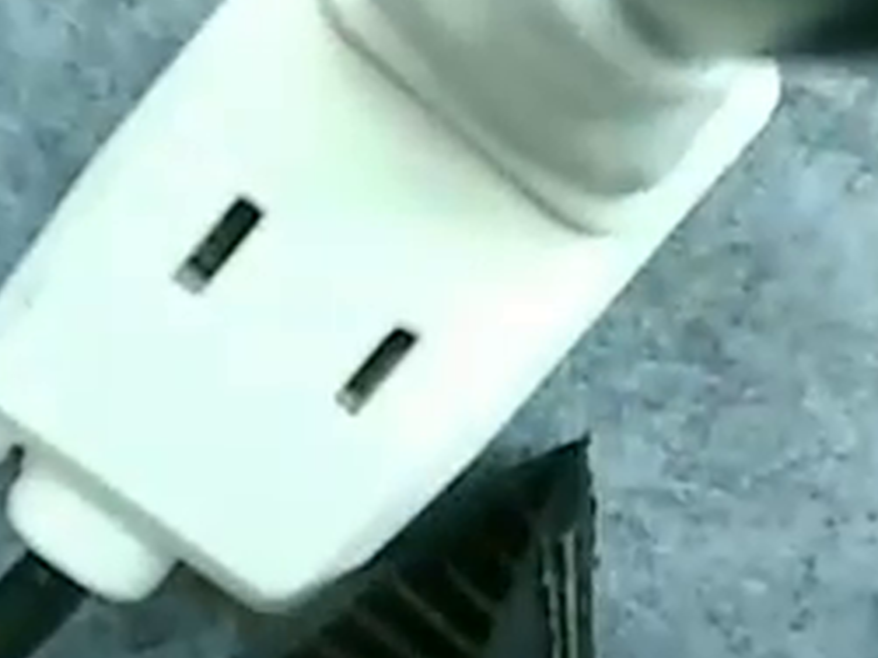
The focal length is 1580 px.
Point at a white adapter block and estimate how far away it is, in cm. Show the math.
Location: (295, 302)
Edge pixels: (159, 80), (526, 395)
Size in pixels = √((526 − 159)² + (395 − 80)²) = 484 px
Physical size ≈ 2.8 cm
Distance = focal length × physical size ÷ size in pixels = 1580 × 2.8 ÷ 484 = 9.1 cm
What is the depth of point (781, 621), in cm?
12.6
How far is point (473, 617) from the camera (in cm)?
10.8
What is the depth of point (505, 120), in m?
0.082
